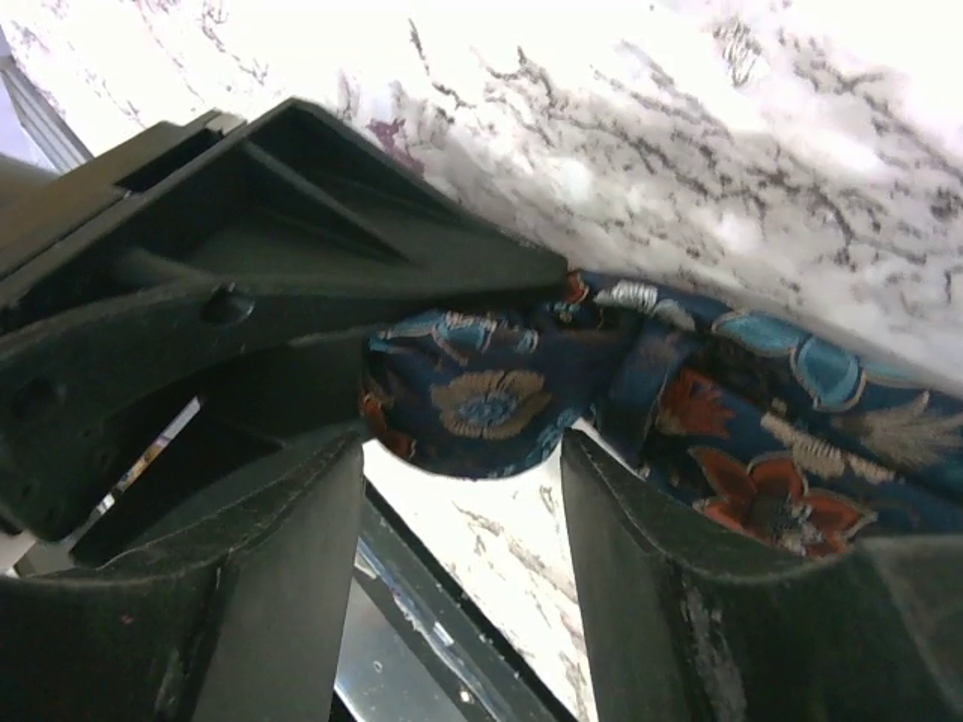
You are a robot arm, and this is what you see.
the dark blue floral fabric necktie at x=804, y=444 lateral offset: 0.069 metres right
